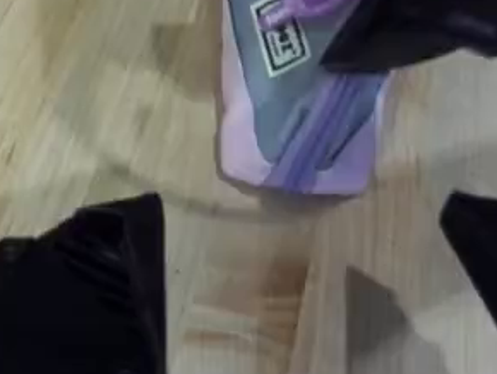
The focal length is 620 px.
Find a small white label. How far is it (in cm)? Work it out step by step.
Location: (283, 45)
Edges: (259, 40), (299, 24)
Apparent span = sqrt((299 - 259)^2 + (40 - 24)^2) = 43 px
Actual span ≈ 1.9 cm
Distance from the camera = focal length * actual span / apparent span = 620 * 1.9 / 43 = 27.4 cm
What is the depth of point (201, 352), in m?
0.256
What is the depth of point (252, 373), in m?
0.254
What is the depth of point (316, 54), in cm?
26.5
